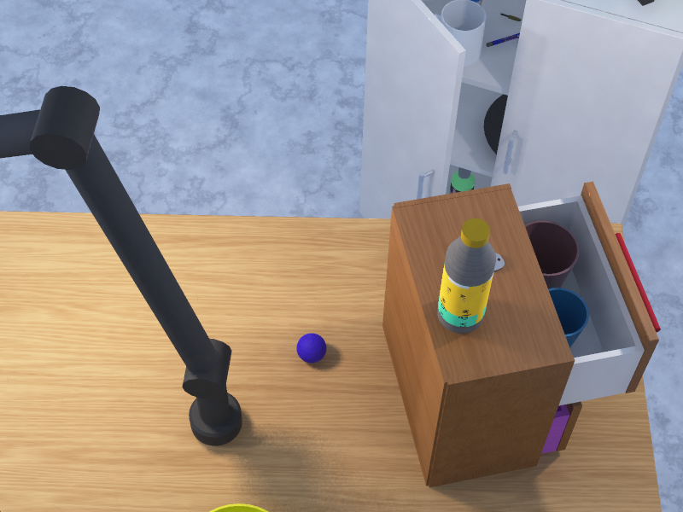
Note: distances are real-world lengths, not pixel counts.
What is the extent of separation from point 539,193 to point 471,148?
18.5 centimetres

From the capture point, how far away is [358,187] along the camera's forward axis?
2945 mm

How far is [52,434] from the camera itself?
1.65m

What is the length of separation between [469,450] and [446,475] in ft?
0.24

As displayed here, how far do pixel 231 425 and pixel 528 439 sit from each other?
0.40 metres

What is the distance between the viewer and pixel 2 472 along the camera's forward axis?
63.90 inches

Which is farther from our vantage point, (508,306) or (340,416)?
(340,416)

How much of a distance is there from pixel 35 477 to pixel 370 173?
1292 mm

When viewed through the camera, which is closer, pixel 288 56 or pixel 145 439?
pixel 145 439

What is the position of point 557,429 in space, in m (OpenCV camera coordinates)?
(0.284, 0.229, 1.581)

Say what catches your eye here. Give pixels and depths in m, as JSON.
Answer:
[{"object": "ball", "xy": [311, 347], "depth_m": 1.689}]

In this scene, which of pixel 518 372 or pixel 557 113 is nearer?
pixel 518 372

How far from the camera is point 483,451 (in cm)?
155.5

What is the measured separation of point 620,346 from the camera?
149.3 centimetres

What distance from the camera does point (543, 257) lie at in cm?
160.7

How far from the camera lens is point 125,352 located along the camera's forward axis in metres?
1.73

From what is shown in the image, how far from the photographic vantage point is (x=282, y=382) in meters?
1.70

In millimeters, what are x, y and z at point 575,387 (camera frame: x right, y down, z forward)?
(290, 163, 1483)
